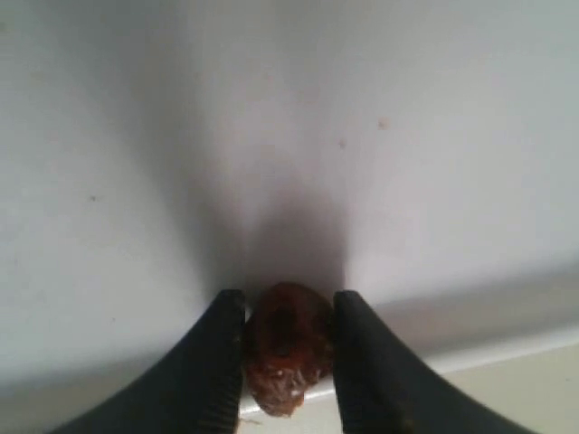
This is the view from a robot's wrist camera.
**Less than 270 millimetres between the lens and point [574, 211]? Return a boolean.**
True

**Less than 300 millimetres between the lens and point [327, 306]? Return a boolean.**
True

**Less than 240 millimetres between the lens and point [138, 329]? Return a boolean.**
True

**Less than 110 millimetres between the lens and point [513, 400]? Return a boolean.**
False

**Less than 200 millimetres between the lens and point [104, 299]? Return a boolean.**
True

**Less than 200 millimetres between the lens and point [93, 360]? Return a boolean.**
True

